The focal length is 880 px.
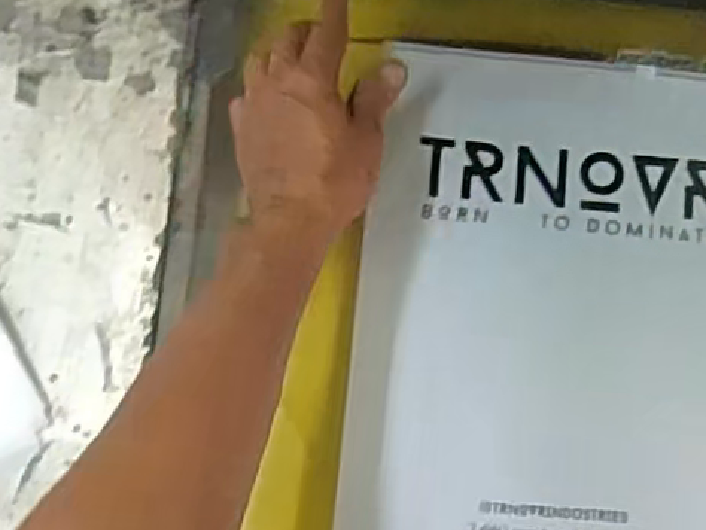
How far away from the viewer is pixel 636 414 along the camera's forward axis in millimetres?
508

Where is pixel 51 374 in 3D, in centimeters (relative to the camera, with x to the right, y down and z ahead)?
(-17.3, 6.5, 53.9)

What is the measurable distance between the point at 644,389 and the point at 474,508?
12.6 centimetres

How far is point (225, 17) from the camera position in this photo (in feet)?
1.94

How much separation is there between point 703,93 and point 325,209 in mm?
265

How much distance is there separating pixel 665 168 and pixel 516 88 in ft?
0.35

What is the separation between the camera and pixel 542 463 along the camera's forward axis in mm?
506

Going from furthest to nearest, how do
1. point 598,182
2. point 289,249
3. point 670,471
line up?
point 598,182 > point 670,471 > point 289,249

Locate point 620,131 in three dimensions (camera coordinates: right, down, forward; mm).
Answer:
(169, -84, 553)

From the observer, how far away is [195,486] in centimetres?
36.4

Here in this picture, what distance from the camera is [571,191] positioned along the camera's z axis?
0.54 m

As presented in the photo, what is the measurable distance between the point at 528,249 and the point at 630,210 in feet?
0.23

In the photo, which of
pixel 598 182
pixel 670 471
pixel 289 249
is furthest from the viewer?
pixel 598 182

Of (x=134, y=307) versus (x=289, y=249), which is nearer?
(x=289, y=249)

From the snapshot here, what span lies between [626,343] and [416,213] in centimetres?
15.0

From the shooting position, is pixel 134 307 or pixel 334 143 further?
pixel 134 307

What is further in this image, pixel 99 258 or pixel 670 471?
pixel 99 258

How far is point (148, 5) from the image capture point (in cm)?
59.4

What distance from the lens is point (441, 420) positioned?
51.2 cm

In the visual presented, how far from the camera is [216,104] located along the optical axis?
1.897 feet

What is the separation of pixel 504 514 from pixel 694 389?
13.8cm

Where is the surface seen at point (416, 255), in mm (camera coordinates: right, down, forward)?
(39, -5, 536)

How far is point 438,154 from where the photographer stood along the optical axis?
55.5cm
